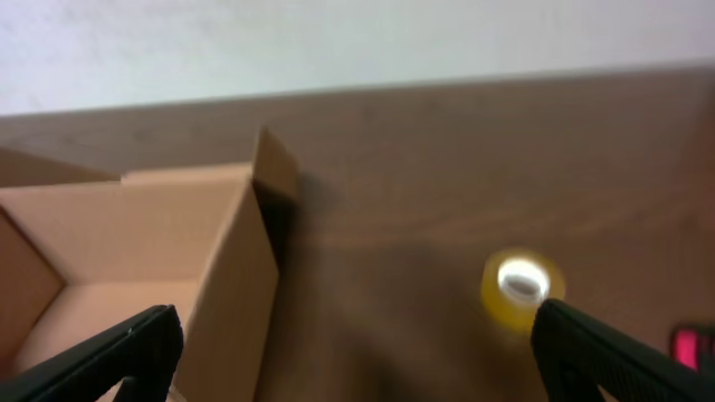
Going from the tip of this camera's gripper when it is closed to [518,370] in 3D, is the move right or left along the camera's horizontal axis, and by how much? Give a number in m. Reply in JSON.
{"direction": "right", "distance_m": 0.104}

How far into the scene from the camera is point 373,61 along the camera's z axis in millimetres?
561

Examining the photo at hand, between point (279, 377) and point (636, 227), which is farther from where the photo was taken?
point (636, 227)

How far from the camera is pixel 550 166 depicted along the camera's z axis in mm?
391

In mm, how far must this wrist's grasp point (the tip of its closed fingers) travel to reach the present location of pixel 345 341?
169

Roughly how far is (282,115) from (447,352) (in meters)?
0.410

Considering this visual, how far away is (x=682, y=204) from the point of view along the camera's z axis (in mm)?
329

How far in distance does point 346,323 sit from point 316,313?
2.4 centimetres

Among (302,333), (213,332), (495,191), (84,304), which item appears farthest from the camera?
(495,191)

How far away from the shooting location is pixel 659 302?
0.255m

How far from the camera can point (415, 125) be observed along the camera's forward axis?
48.3 cm

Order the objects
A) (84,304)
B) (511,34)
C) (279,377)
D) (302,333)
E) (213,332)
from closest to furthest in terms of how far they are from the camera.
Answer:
(213,332) < (279,377) < (302,333) < (84,304) < (511,34)

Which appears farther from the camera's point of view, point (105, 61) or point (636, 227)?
point (105, 61)

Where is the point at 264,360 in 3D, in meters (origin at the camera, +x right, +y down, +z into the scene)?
(-0.061, 0.109, 0.245)

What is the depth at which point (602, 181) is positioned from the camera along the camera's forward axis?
1.192ft

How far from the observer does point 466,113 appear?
50.1 centimetres

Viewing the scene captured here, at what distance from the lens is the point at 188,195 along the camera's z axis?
9.83 inches

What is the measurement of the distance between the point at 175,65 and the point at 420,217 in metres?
0.454

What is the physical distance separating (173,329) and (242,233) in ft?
0.429

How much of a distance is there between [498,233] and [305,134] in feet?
0.919

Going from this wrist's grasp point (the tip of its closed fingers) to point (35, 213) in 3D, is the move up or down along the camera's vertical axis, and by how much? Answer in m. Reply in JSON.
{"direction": "up", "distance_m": 0.024}

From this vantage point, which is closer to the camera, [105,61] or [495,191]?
[495,191]

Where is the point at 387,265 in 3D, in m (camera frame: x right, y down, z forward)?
(0.027, 0.055, 0.301)

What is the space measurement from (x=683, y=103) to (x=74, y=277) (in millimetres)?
724

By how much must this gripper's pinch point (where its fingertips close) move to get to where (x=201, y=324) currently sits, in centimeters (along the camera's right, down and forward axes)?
(-6.9, 2.2, 7.0)

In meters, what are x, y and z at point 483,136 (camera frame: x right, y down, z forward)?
(0.160, -0.078, 0.449)

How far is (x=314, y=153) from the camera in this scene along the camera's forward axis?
448 mm
